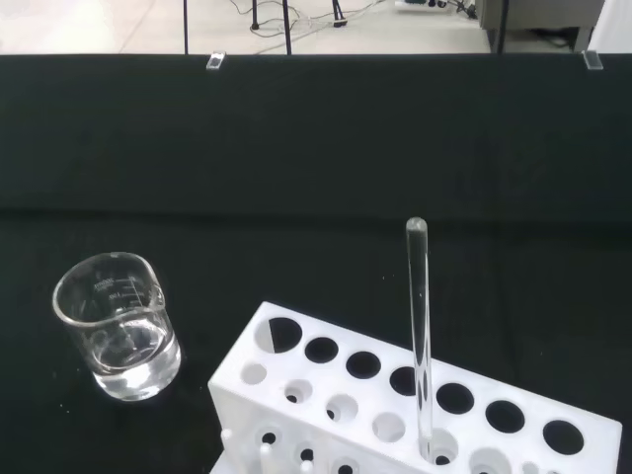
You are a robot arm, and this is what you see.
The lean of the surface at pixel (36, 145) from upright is 90°.
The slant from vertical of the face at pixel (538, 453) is 89°.
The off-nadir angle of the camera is 46°.
